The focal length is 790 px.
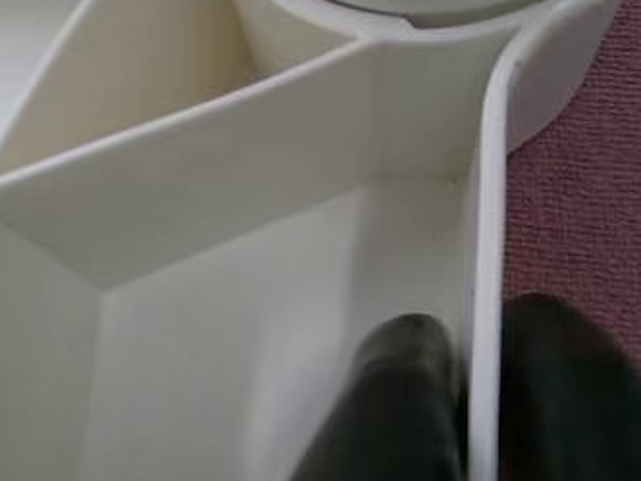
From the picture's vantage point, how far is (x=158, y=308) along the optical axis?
0.148 m

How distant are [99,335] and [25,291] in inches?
0.88

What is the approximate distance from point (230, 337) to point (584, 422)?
0.289 feet

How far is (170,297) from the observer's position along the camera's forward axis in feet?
0.484

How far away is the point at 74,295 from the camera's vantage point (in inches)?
5.57

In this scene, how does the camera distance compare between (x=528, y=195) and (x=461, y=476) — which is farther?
(x=528, y=195)

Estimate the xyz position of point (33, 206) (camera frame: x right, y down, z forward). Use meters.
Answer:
(-0.041, -0.005, 0.119)

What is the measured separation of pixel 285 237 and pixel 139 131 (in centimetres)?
4.2

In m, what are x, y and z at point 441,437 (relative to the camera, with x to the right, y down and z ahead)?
(0.011, 0.017, 0.067)

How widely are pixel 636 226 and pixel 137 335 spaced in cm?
9.1

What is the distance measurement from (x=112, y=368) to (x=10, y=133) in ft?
0.150

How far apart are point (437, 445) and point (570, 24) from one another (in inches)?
2.61

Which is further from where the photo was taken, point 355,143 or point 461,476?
point 355,143

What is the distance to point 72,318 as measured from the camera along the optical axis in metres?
0.142

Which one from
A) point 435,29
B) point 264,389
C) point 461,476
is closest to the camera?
point 461,476

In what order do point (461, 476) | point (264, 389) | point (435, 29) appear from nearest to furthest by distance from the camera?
point (461, 476)
point (435, 29)
point (264, 389)

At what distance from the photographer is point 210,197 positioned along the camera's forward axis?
0.131 m

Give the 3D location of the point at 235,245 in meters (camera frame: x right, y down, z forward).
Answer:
(-0.015, 0.001, 0.147)

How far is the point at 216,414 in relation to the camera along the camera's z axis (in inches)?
5.60

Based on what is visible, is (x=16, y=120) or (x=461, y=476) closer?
(x=461, y=476)

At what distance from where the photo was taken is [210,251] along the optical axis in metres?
0.147

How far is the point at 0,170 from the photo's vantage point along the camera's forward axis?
0.125 meters

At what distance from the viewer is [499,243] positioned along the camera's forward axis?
89 millimetres
